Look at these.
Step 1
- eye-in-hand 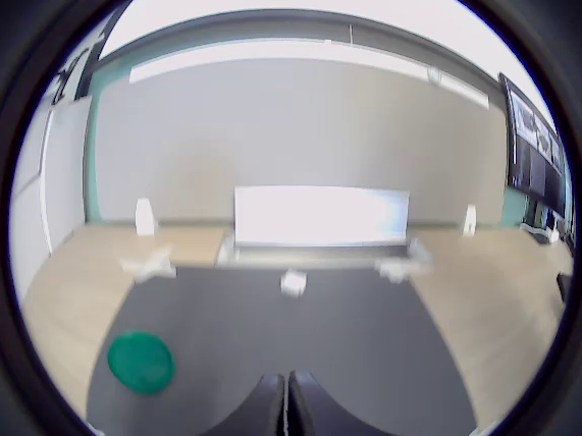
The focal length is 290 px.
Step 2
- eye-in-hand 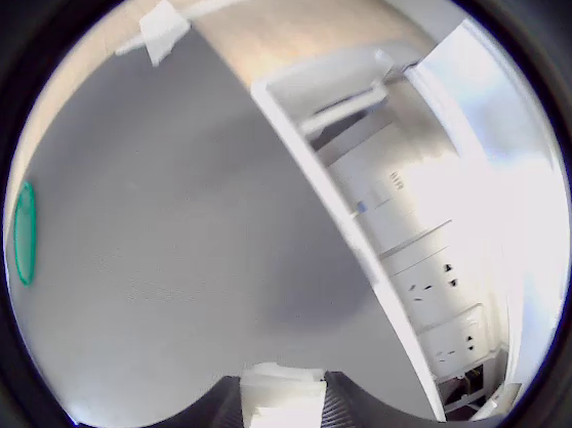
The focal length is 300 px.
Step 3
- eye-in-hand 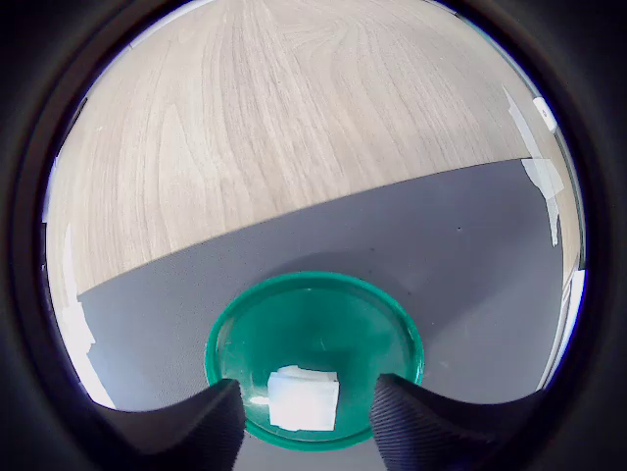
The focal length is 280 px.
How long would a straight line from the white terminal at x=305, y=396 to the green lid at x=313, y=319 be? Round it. Measured in 3D, the distance from the white terminal at x=305, y=396 to the green lid at x=313, y=319 is 3 centimeters.
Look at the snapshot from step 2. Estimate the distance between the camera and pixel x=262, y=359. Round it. From the look of it, pixel x=262, y=359 is 11 centimeters from the camera.
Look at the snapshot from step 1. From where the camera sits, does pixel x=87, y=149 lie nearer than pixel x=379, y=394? No
